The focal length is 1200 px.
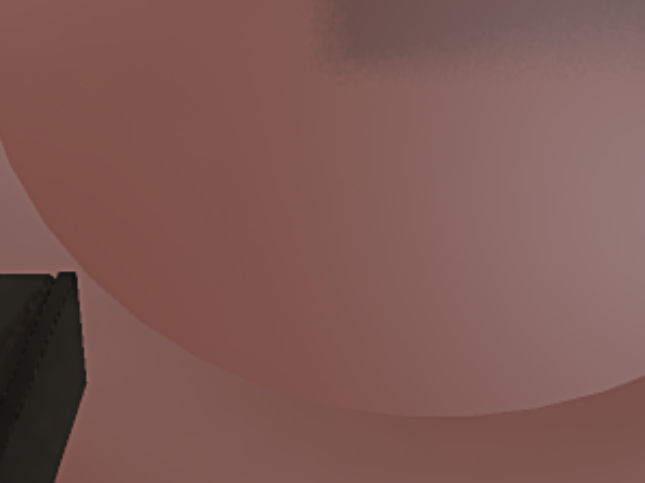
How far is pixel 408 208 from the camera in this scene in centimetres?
19.7

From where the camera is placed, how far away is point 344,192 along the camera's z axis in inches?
7.71

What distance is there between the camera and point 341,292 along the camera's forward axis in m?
0.208

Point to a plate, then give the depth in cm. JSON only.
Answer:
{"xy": [359, 26], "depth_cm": 17.9}

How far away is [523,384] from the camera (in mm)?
219

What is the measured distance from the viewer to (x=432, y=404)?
0.729 feet
